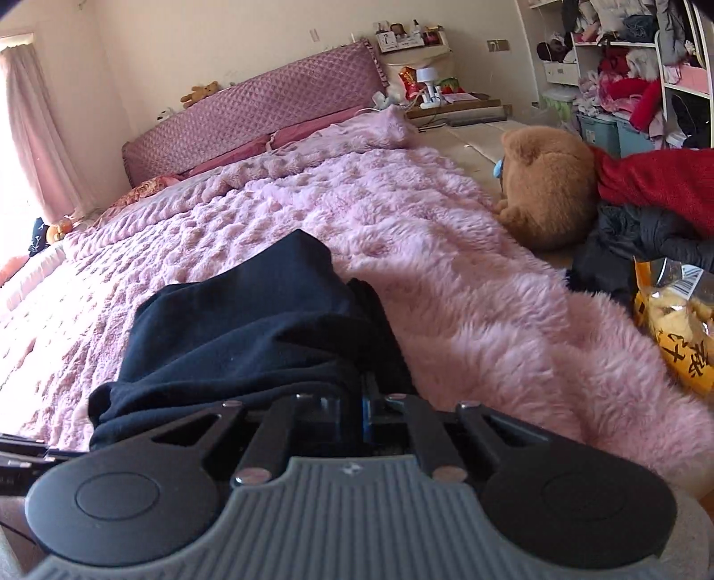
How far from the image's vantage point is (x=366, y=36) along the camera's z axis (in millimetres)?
1718

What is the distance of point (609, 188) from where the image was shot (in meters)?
0.232

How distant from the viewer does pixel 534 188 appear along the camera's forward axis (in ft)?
0.945

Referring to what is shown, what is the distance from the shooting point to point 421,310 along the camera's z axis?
0.753ft

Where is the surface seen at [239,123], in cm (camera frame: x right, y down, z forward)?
(-72.9, -115.4, 186.3)

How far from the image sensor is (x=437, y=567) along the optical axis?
3.4 centimetres

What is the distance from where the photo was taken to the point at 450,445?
0.217 feet

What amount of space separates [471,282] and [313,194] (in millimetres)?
342

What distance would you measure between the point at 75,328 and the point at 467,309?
0.721 m

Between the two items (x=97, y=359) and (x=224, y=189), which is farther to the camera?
(x=224, y=189)

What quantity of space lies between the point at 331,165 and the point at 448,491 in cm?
78.8

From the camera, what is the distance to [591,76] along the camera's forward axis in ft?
4.038

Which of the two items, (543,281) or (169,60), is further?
(169,60)

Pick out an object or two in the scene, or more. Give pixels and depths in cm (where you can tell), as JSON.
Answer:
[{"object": "red garment", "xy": [661, 183]}, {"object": "brown plush bear", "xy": [549, 188], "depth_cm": 27.1}]

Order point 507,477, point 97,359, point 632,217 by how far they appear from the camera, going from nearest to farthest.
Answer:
point 507,477, point 632,217, point 97,359

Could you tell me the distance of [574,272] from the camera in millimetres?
262

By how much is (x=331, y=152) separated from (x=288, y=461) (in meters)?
0.909

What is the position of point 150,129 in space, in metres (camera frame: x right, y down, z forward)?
(-1.511, -1.290, 1.934)
